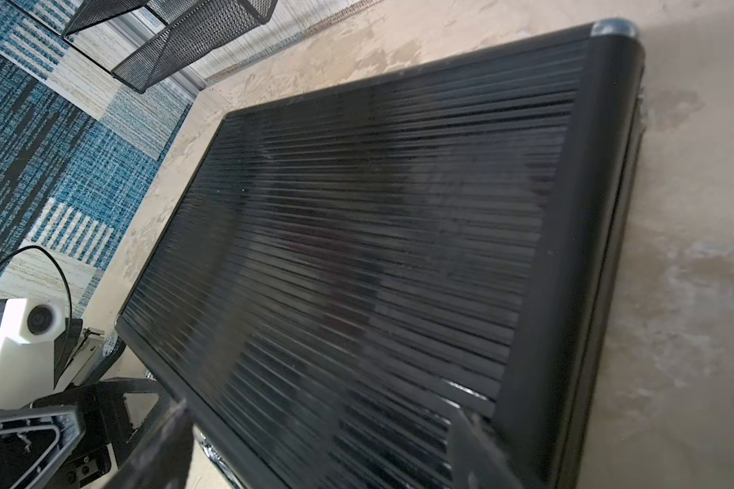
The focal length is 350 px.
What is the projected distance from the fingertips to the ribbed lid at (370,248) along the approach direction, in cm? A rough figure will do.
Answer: 8
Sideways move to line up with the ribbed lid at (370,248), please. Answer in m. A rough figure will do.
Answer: 0.02 right
